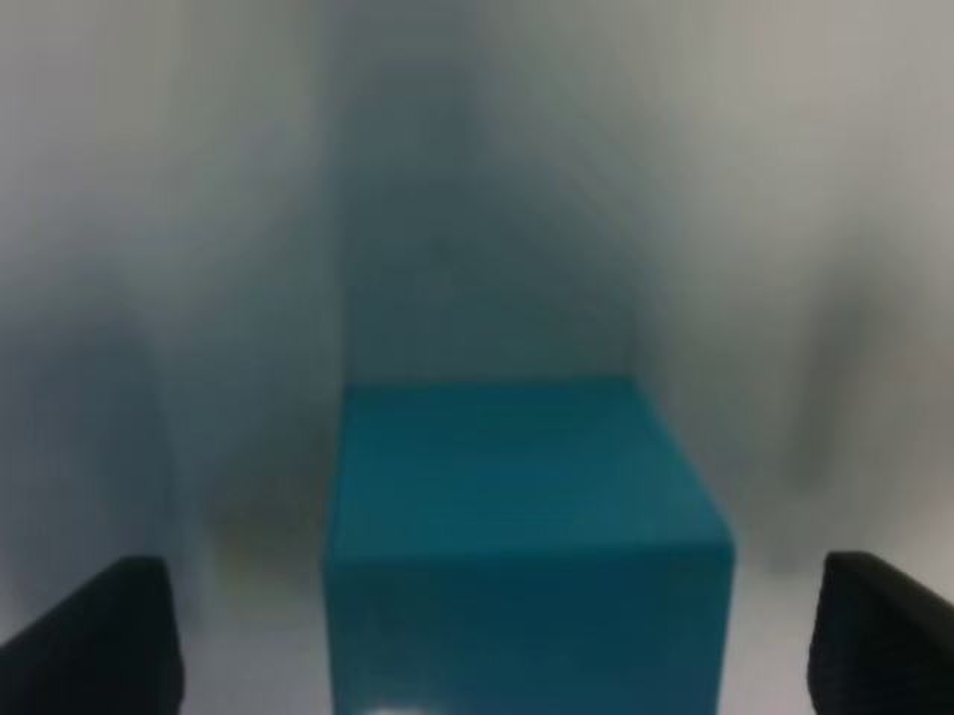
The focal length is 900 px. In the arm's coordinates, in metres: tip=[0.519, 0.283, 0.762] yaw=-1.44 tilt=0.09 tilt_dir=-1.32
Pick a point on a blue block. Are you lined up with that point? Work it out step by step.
Blue block: at (528, 559)
Going straight down, the gripper lands at: (509, 583)
Gap right in the picture ~ 0.000 m
Gap up in the picture ~ 0.019 m
Picture right, in the arm's axes = (cos(yaw), sin(yaw)) = (cos(-1.44), sin(-1.44)) = (0.130, -0.991)
Picture up, in the arm's axes = (-sin(yaw), cos(yaw)) = (0.991, 0.130)
Move = gap right * picture right + gap up * picture up = 0.000 * (0.130, -0.991) + 0.019 * (0.991, 0.130) = (0.019, 0.002) m
Target = tip + move = (0.519, 0.283) + (0.019, 0.002) = (0.538, 0.285) m
Length of the move = sqrt(0.019**2 + 0.002**2) = 0.019 m
Lined up (within 0.02 m)? 0.019 < 0.02, so yes
